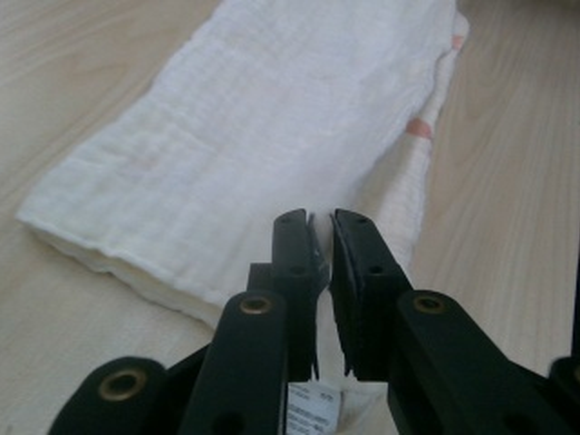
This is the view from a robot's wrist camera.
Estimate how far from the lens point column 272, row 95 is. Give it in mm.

It's 196 mm away.

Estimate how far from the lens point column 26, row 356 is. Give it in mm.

It's 118 mm away.

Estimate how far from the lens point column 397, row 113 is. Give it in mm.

It's 200 mm away.

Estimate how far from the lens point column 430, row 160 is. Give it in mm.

It's 204 mm away.

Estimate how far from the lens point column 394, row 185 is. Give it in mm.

It's 185 mm away.

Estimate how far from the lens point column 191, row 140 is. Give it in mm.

It's 172 mm away.

